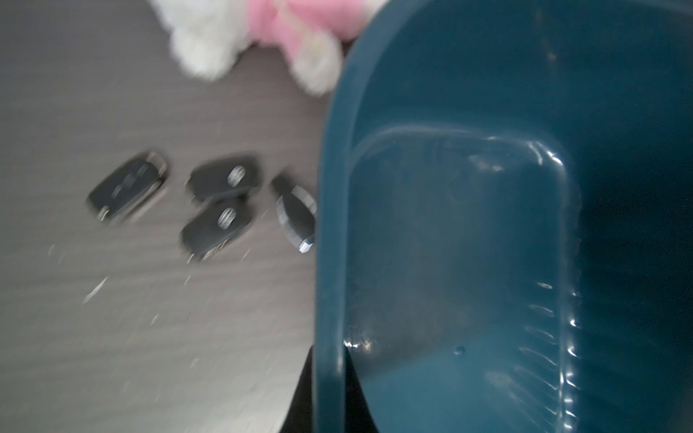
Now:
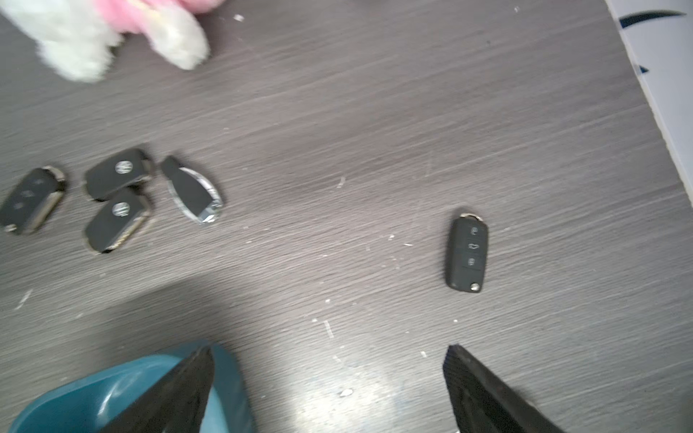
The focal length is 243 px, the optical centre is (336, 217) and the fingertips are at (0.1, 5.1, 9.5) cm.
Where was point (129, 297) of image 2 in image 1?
[213, 308]
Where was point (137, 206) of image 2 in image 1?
[244, 217]
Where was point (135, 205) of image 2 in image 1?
[242, 216]
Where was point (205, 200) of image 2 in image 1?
[314, 226]
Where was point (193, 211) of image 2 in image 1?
[299, 236]
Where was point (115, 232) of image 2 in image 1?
[215, 239]
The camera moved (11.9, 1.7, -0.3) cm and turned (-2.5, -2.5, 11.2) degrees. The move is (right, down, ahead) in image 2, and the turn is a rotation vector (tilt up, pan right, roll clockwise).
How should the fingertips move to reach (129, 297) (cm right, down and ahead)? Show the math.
In image 1: (213, 308)
Lens distortion: small
With the camera's turn undone = (213, 308) rotated by (2.5, 2.5, -11.2) degrees = (246, 315)
Shift in x = 246 − 129 = 117 px
Pixels from centre = 246 − 336 = -90 px
Depth = (focal length × move right − pixels from centre × move ahead) / shift = (243 × 11.9 − (-90) × (-0.3)) / 117 = (2891.7 − 27) / 117 = 2864.7 / 117 = 24.5 cm
Right of the camera ≈ -20.9 cm
Down from the camera ≈ 7.5 cm
From the fingertips = (right, down, depth) − fingertips = (-20.9, 7.5, 24.5) − (0.1, 5.1, 9.5) = (-21.0, 2.4, 15.0) cm
Between the fingers? no
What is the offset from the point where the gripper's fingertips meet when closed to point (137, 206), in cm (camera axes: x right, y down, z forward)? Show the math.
In image 1: (244, 217)
Lens distortion: small
With the camera's turn undone = (244, 217) rotated by (2.5, 2.5, -11.2) degrees = (257, 223)
Shift in x = 257 − 137 = 120 px
Pixels from centre = 257 − 336 = -79 px
Depth = (focal length × move right − pixels from centre × move ahead) / shift = (243 × 11.9 − (-79) × (-0.3)) / 120 = (2891.7 − 23.7) / 120 = 2868 / 120 = 23.9 cm
Right of the camera = (x − centre x) × depth / focal length = (137 − 336) × 23.9 / 243 = -19.6 cm
Down from the camera = (y − centre y) × depth / focal length = (206 − 217) × 23.9 / 243 = -1.1 cm
From the fingertips = (right, down, depth) − fingertips = (-19.6, -1.1, 23.9) − (0.1, 5.1, 9.5) = (-19.7, -6.2, 14.4) cm
Between the fingers? no
